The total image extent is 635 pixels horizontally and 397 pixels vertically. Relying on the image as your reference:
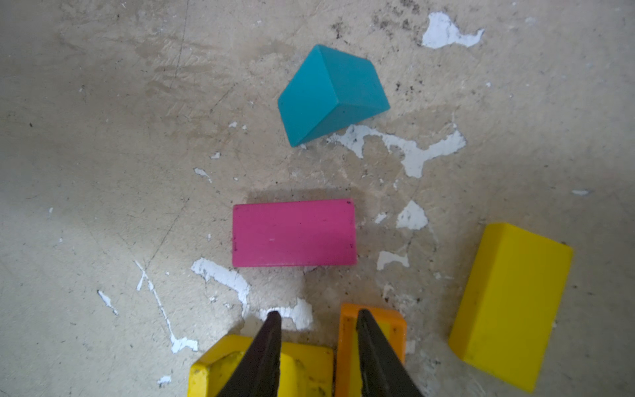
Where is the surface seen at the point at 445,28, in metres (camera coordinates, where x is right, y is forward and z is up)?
(0.072, 0.124, 0.088)

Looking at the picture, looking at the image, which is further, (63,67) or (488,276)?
(63,67)

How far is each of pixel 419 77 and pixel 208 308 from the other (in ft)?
0.545

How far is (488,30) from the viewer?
0.398 ft

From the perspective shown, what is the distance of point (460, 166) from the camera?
4.52 inches

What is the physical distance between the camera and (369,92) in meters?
0.114

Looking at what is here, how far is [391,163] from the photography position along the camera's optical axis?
11.9cm

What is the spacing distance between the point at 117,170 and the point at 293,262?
0.418 ft

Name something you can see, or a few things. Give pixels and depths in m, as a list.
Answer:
- magenta block (293,232): 0.106 m
- yellow block (309,369): 0.094 m
- tabletop (103,171): 0.141 m
- teal block (331,92): 0.098 m

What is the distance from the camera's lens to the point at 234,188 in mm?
129

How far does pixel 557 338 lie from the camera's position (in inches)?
4.00

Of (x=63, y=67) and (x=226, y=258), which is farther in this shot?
(x=63, y=67)

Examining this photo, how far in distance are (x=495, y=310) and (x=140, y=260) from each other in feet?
0.598

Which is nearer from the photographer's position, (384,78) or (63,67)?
(384,78)

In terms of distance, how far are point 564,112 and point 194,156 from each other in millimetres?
199

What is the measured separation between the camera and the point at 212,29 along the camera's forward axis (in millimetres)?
143

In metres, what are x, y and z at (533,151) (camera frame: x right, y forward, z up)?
(0.108, 0.111, 0.021)

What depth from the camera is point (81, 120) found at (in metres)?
0.148
